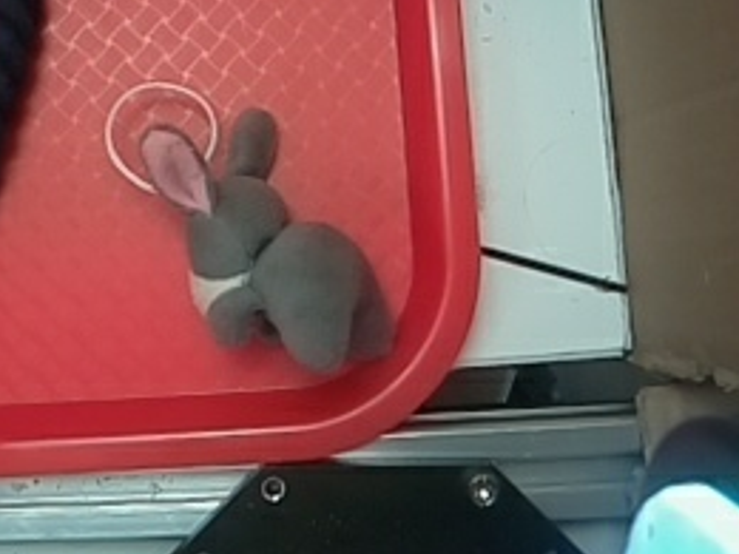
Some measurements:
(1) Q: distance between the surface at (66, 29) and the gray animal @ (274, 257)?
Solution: Somewhere around 101 millimetres.
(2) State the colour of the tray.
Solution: The tray is red.
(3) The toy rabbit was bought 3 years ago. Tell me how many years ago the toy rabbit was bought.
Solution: The toy rabbit was bought 3 years ago.
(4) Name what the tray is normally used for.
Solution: Carrying food and drinks
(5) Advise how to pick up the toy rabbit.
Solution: Grip it gently around the body
